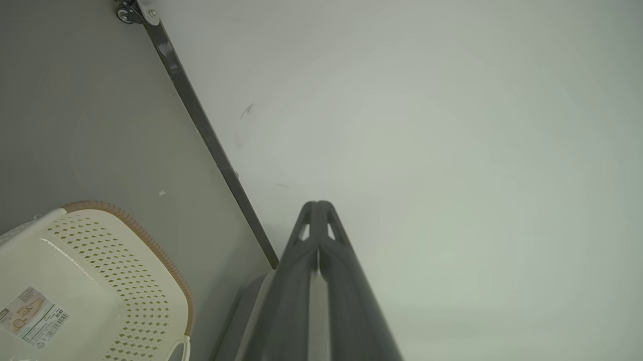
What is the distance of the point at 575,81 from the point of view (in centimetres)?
50.5

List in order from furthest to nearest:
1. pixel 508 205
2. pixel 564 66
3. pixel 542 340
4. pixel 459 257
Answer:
pixel 542 340
pixel 459 257
pixel 508 205
pixel 564 66

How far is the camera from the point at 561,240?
73.2 centimetres

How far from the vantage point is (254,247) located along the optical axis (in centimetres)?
89.2

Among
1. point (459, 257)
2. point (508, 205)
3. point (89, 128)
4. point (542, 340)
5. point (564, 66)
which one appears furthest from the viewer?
point (542, 340)

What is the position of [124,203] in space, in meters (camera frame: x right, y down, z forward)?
(-0.379, 0.059, 0.459)

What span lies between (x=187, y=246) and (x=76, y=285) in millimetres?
248

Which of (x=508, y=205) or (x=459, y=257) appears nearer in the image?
(x=508, y=205)

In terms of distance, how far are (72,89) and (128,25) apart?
0.716 ft

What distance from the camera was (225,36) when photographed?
0.555 metres

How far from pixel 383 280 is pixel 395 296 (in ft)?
0.417

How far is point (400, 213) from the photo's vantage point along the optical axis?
30.37 inches

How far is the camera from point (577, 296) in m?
0.845

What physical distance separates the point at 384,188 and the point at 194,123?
57.7cm

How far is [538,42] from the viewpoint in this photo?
18.89 inches

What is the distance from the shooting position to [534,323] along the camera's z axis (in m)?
0.980

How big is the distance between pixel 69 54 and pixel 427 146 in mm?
767

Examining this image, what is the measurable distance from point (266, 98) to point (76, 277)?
50.4 cm

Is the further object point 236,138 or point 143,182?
point 236,138

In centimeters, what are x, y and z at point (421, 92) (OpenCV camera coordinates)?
(23.4, -18.8, 56.9)

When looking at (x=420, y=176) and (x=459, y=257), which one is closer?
(x=420, y=176)

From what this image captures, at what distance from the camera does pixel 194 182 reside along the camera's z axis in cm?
65.2

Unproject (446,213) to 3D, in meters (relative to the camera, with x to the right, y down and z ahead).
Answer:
(0.384, 0.126, 0.747)
